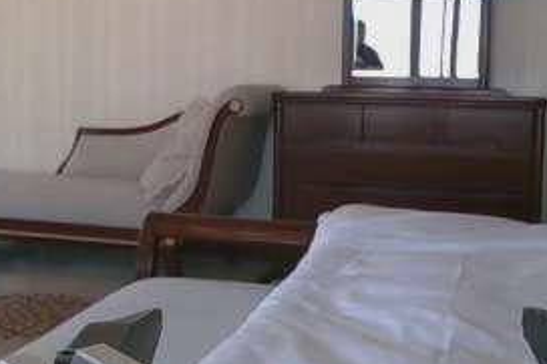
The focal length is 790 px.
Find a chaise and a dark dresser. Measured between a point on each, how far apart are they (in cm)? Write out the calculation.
Chaise: pixel (192, 161), depth ≈ 335.4 cm
Dark dresser: pixel (461, 151), depth ≈ 329.6 cm
Offset in the image plane ≈ 112.8 cm
Depth offset = 335.4 − 329.6 = 5.8 cm
Distance = √(offset in the image plane² + depth offset²) = √(112.8² + 5.8²) = 112.9 cm
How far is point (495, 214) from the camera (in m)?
3.284
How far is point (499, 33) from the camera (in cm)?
367.9
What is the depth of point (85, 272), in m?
3.686
